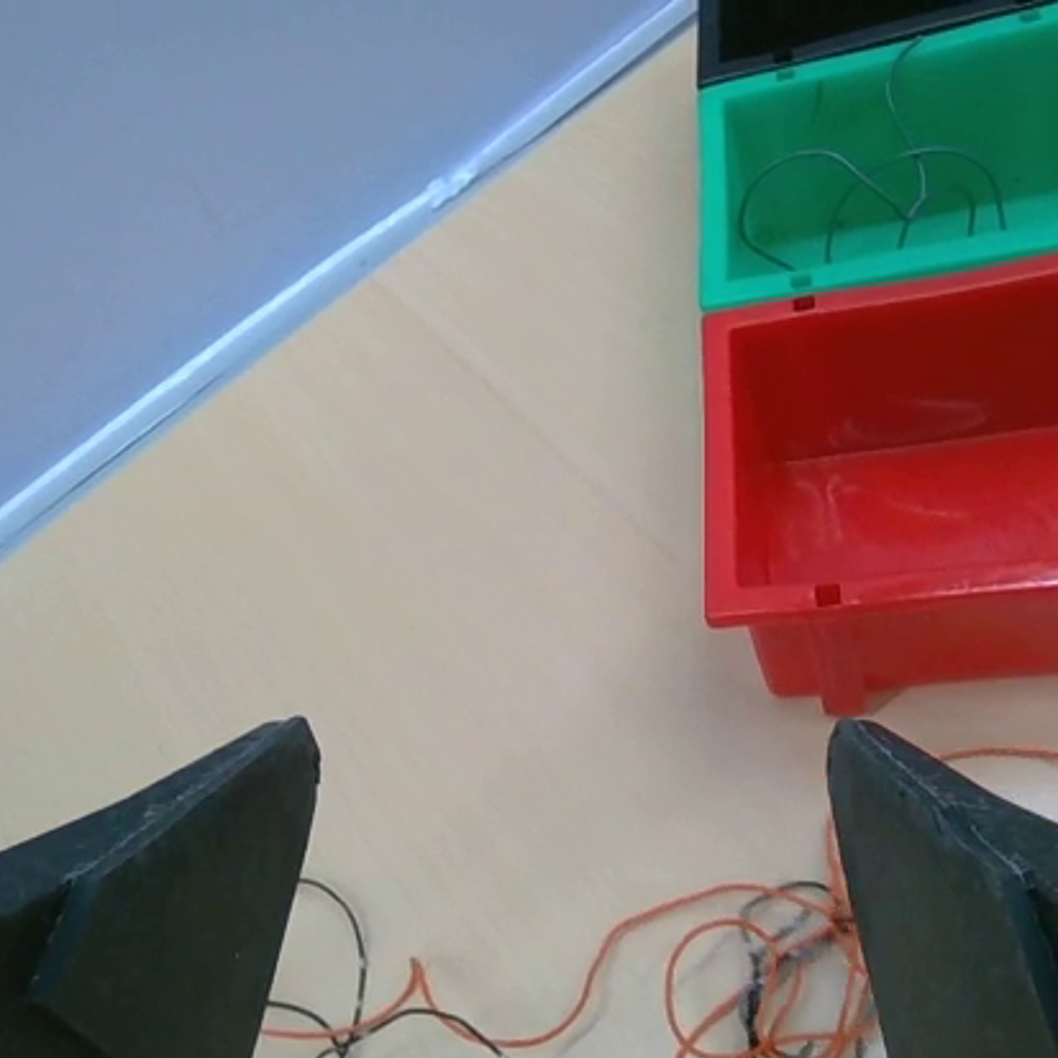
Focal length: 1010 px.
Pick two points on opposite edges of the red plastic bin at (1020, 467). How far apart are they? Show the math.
Actual span ≈ 12.8 cm
Opposite edges: (971, 273), (1041, 672)
Apparent span = √((1041 − 971)² + (672 − 273)²) = 405 px
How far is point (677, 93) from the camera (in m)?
0.52
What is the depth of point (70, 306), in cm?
48.2
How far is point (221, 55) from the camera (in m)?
0.45
